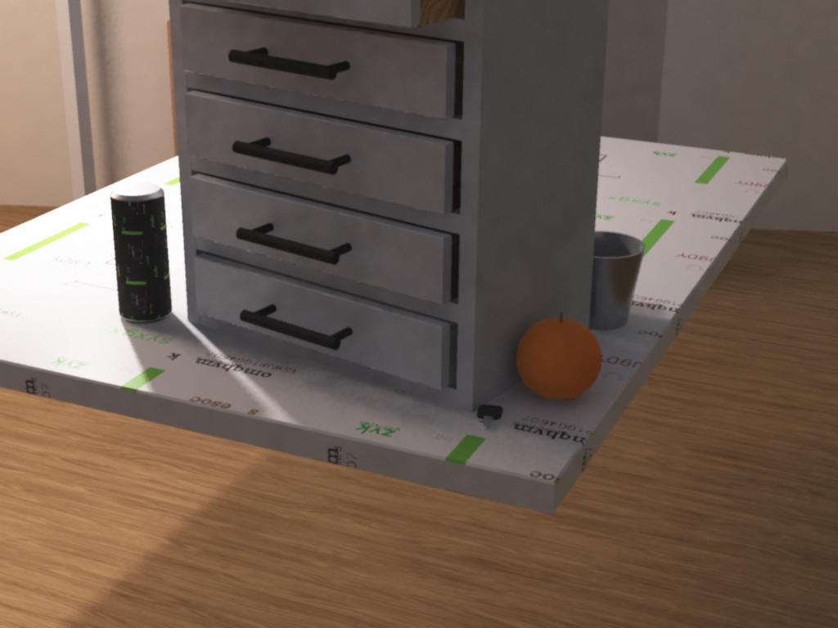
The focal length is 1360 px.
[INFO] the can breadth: 0.05 m
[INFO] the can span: 0.14 m
